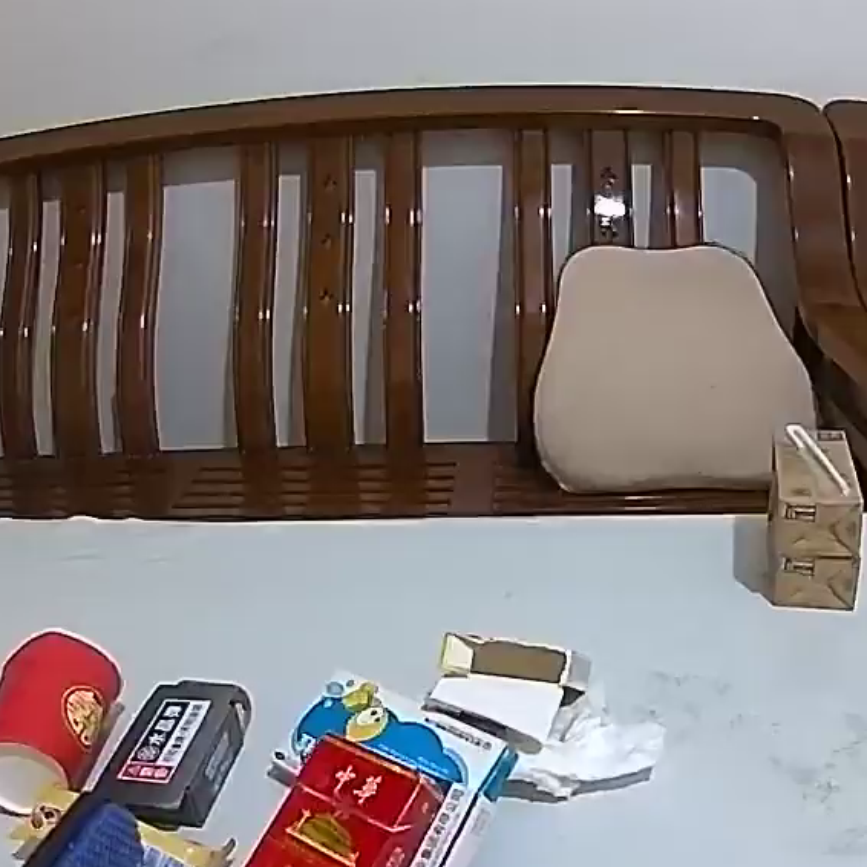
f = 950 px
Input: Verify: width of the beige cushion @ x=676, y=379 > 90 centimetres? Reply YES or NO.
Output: NO
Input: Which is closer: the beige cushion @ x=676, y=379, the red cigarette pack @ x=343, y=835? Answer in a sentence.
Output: The closer one is the red cigarette pack.
